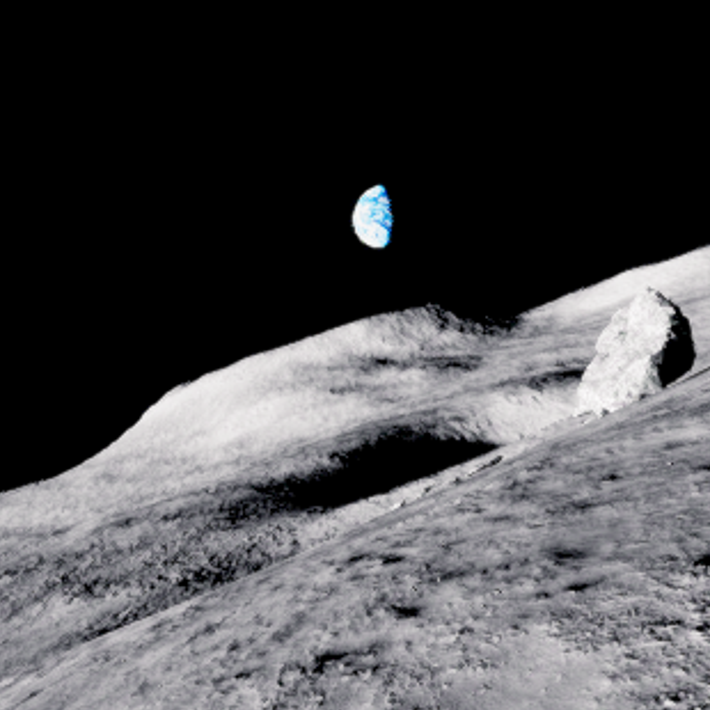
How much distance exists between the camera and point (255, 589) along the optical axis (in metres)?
16.7

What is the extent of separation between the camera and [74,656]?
25.4m

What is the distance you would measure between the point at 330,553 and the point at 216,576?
56.3m

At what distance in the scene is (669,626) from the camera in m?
5.28

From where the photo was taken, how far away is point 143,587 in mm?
75963

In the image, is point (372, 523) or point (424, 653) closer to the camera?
point (424, 653)

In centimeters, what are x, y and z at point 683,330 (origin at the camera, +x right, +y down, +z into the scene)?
(1787, -120, 3794)

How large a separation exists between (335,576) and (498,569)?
200 inches

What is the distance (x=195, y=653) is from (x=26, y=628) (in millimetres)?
72717

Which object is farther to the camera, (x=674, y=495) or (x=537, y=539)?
(x=537, y=539)

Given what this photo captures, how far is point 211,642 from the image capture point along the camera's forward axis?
11.7 metres

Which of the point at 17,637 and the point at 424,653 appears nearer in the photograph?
the point at 424,653

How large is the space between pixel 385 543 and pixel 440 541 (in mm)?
2927

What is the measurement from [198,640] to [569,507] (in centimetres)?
646

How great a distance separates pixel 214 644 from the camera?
11.4 metres

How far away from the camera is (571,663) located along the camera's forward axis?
5380mm

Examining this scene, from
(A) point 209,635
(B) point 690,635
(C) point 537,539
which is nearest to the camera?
(B) point 690,635

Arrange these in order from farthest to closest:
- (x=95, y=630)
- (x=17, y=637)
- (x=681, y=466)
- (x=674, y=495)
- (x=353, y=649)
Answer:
1. (x=17, y=637)
2. (x=95, y=630)
3. (x=681, y=466)
4. (x=674, y=495)
5. (x=353, y=649)

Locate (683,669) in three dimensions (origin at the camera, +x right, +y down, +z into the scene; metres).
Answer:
(2.16, 2.07, 4.60)

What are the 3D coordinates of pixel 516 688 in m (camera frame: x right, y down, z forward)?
(1.22, 2.49, 5.36)

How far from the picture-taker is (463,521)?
43.8 ft

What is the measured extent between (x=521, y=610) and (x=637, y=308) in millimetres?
36105

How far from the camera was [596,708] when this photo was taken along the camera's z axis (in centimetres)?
459
